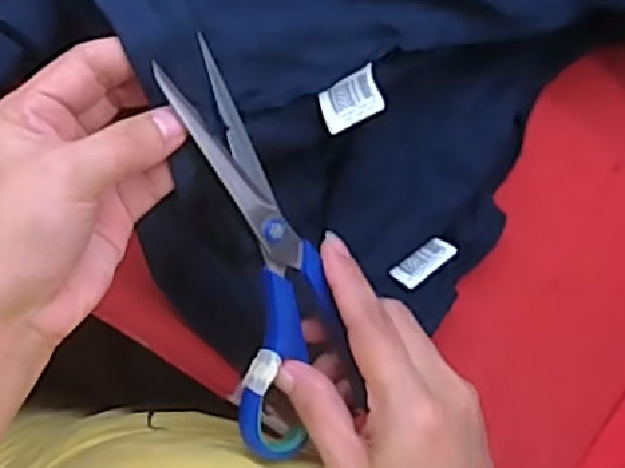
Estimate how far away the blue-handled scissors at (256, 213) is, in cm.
32.6
